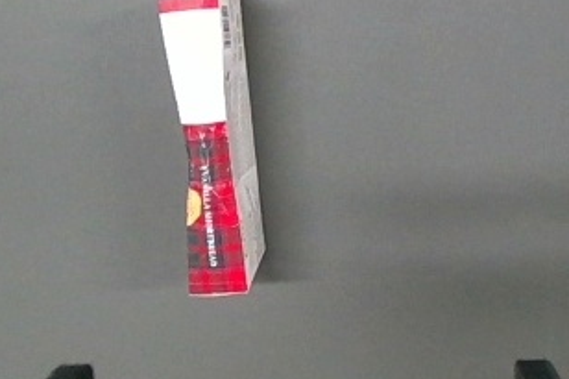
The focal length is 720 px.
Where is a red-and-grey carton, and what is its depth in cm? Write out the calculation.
Position in the image: (213, 139)
Endpoints: (185, 139), (254, 131)
Size in pixels = sqrt((254 - 185)^2 + (139 - 131)^2) = 69 px
Actual size ≈ 4.9 cm
Depth = focal length * actual size / size in pixels = 720 * 4.9 / 69 = 51.1 cm
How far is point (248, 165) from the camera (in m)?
0.50
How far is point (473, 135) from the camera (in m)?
0.54
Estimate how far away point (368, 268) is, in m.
0.56
